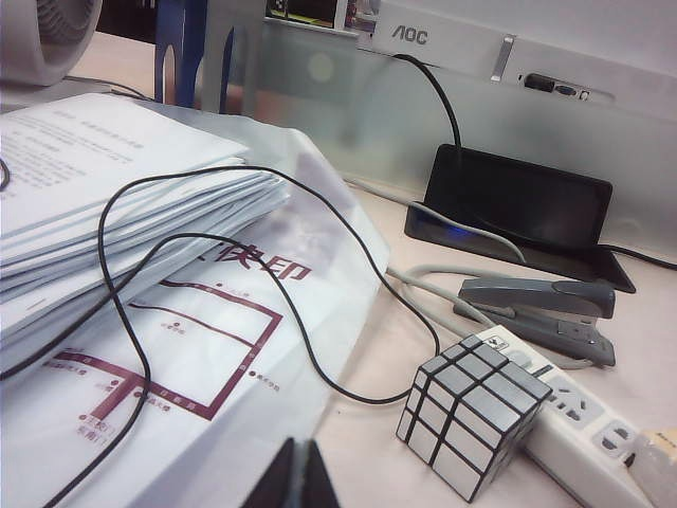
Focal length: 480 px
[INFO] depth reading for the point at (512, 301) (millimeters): 409
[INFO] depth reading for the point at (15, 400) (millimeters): 236
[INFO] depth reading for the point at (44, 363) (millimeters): 258
